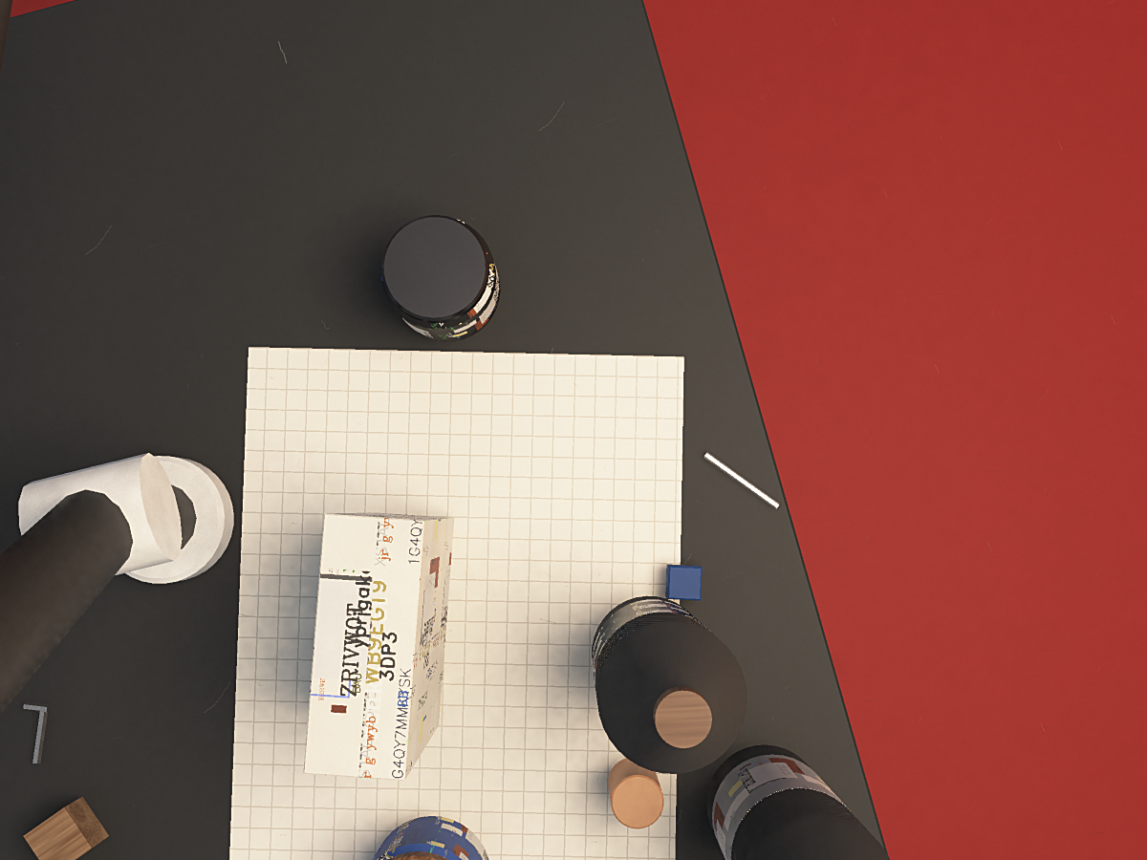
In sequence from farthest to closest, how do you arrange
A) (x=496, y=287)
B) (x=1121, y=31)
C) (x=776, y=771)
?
(x=1121, y=31), (x=496, y=287), (x=776, y=771)

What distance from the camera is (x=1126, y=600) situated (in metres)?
1.95

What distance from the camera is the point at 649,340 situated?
1020 mm

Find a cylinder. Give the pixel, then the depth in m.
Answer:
(635, 794), 0.931 m

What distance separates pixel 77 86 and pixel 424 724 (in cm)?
56.5

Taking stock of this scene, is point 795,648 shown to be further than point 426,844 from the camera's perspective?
Yes

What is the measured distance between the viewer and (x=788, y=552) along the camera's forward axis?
101.0 centimetres

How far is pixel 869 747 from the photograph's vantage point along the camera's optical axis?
1936 millimetres

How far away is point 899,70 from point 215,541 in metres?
1.42

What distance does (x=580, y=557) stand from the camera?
101.0 cm

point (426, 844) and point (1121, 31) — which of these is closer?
point (426, 844)

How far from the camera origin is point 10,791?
1000 millimetres

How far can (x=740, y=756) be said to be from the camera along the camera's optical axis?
0.98 meters

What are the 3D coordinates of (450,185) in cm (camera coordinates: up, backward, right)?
(19.0, -102.7, -9.5)

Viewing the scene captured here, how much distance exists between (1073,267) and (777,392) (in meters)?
0.48

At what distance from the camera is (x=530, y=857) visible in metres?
1.00

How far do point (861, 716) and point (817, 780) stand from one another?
1087 mm

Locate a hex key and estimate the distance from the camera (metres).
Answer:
[40,727], 0.997 metres

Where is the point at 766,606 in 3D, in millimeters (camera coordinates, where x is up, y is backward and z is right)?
(-135, -1008, 147)
